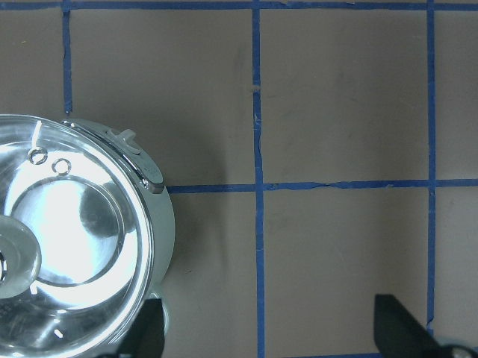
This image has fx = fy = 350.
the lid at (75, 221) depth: 40.8 centimeters.
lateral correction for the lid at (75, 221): Left.
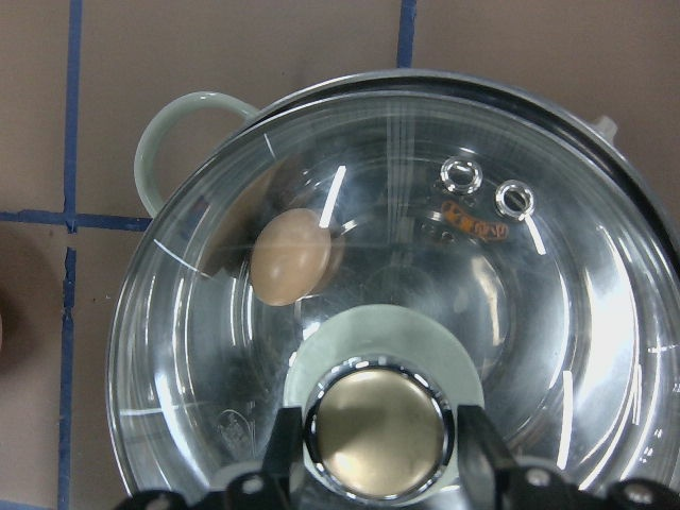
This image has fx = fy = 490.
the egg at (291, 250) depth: 26.9 centimeters.
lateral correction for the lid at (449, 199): Right.
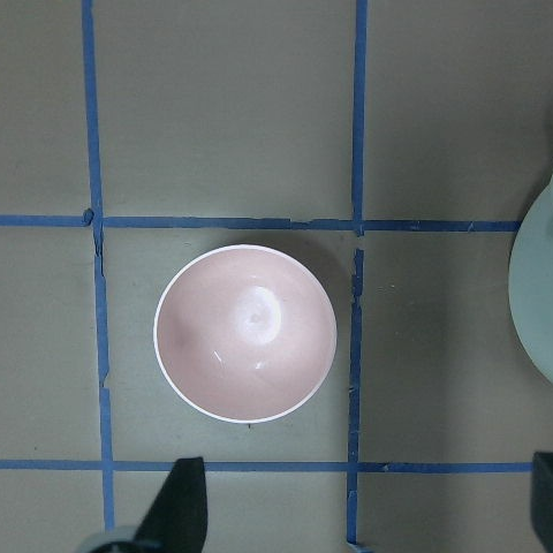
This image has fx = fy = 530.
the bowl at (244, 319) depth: 49.4 centimeters.
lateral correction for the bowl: Left.
